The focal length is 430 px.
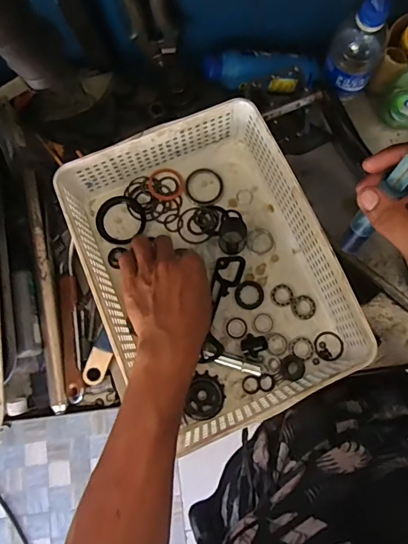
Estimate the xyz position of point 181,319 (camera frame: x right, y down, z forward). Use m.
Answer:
(-0.021, 0.044, 0.413)

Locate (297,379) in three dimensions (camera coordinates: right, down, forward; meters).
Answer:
(0.107, 0.121, 0.494)

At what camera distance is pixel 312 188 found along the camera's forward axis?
0.585m

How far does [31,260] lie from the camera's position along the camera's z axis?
545 mm

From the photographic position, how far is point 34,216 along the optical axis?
54.5 centimetres

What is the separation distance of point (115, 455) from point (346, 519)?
0.603ft

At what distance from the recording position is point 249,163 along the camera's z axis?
0.558 metres

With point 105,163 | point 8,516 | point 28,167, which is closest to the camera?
point 105,163

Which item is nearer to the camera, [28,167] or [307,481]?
[307,481]

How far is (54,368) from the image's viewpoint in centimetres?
54.0

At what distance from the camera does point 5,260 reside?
530mm

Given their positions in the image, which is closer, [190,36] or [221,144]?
[190,36]

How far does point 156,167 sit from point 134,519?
38.5 cm

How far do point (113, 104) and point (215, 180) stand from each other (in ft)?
0.544

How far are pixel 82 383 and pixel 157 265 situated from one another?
0.625 ft

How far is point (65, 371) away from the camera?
0.539 metres

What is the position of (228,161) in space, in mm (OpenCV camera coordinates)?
(33, -146, 560)

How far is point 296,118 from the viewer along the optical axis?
564 millimetres

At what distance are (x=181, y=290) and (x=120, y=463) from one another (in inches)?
6.16

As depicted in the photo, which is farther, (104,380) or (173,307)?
(104,380)

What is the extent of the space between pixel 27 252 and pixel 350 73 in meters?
0.451

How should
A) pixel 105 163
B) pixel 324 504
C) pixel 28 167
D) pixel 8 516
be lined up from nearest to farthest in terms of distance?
1. pixel 324 504
2. pixel 105 163
3. pixel 28 167
4. pixel 8 516

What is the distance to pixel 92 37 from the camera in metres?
0.463
